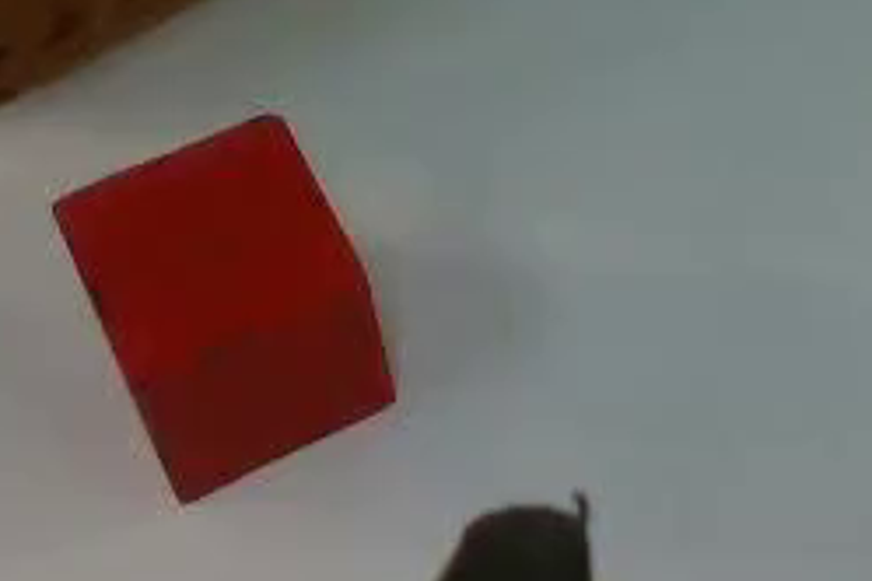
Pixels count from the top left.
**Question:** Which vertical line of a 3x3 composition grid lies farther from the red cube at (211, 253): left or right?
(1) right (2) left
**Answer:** 1

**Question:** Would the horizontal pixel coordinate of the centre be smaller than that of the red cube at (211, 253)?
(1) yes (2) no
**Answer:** 2

